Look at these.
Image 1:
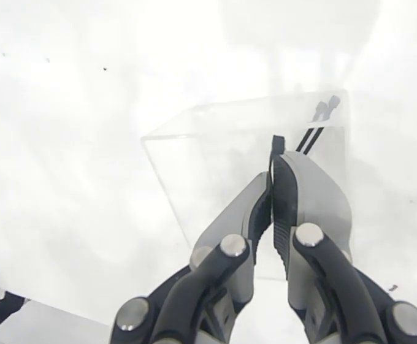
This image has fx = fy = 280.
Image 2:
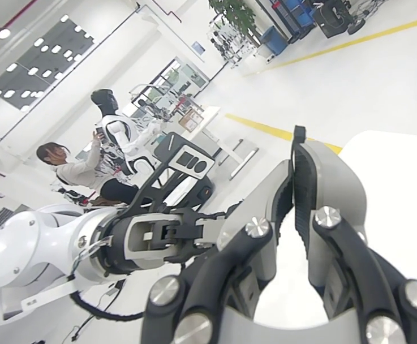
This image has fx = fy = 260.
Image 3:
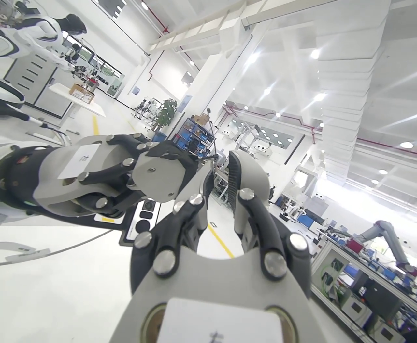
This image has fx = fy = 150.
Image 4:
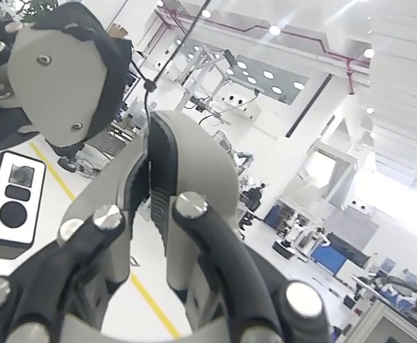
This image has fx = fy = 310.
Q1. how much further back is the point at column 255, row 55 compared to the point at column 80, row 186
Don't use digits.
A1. Nine thousand one hundred eighty-one millimetres.

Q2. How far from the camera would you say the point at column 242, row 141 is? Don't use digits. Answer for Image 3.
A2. Four thousand eight hundred twenty-one millimetres.

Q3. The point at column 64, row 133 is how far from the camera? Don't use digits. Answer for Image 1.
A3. Two hundred twenty-six millimetres.

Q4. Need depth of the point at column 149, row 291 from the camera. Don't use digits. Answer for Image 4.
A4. Two thousand four hundred ninety millimetres.

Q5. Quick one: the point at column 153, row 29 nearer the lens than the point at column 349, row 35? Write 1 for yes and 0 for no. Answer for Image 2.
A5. 0

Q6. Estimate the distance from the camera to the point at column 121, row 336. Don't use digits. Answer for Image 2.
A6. Two thousand seven hundred sixty-two millimetres.

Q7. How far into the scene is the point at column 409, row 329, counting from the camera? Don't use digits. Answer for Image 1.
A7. Fifty-eight millimetres.

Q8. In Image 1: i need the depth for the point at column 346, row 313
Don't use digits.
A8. Sixty-four millimetres.

